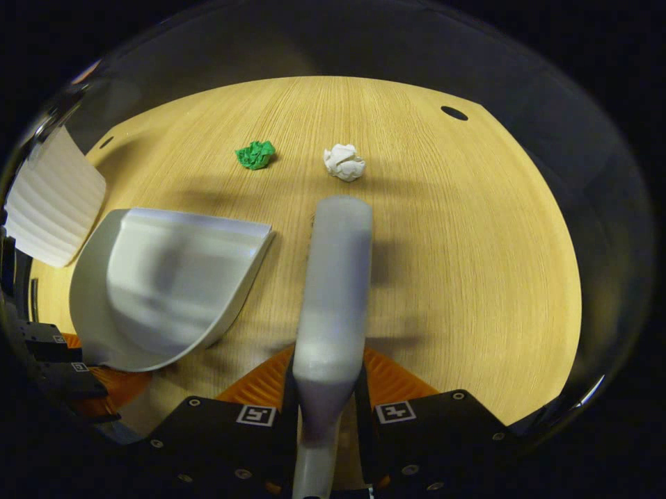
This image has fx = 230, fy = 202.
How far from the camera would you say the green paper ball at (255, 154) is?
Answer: 7.9 inches
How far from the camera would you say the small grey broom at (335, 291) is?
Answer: 4.4 inches
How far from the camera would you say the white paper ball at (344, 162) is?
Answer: 7.5 inches
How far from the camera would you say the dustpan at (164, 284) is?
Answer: 6.1 inches
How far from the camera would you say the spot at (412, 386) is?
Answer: 3.3 inches
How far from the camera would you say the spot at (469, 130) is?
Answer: 10.7 inches
